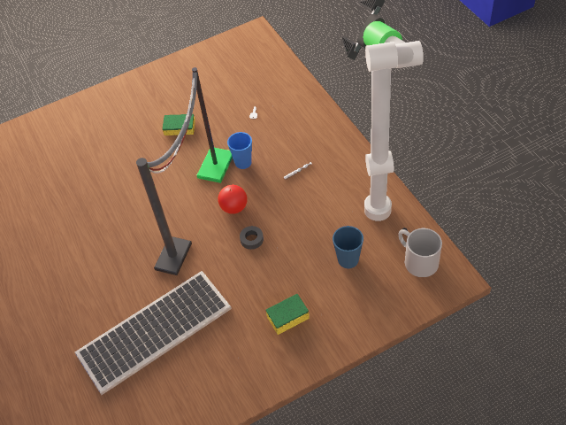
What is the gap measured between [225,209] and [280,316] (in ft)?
1.139

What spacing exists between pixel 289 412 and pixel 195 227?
37.62 inches

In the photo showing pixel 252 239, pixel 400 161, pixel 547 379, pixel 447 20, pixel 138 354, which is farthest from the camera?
pixel 447 20

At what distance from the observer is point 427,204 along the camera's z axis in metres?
3.169

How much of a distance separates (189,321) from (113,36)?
2.454 meters

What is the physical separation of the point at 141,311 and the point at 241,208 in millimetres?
369

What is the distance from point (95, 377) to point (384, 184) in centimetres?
81.8

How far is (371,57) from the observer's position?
1597 mm

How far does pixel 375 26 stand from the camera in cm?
183.3

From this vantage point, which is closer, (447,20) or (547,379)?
(547,379)

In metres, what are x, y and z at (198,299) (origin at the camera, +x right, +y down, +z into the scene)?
(-0.204, 0.210, 1.885)

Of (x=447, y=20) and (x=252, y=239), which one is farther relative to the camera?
(x=447, y=20)

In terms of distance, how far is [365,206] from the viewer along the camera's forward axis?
199.4cm

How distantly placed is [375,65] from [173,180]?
0.751 meters

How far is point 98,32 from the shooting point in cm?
395.8

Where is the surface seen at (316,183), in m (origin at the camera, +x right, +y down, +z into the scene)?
(0.089, -0.077, 2.091)

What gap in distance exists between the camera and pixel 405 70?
363.5 cm

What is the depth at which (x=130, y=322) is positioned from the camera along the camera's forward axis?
1861mm

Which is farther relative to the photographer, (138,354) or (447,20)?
(447,20)

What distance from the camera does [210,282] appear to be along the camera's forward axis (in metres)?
1.916

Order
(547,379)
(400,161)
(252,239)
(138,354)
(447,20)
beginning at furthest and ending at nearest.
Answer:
1. (447,20)
2. (400,161)
3. (547,379)
4. (252,239)
5. (138,354)

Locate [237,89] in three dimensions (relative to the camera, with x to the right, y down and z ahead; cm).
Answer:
(-13.6, -36.5, 232.4)

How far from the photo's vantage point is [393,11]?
3.888m
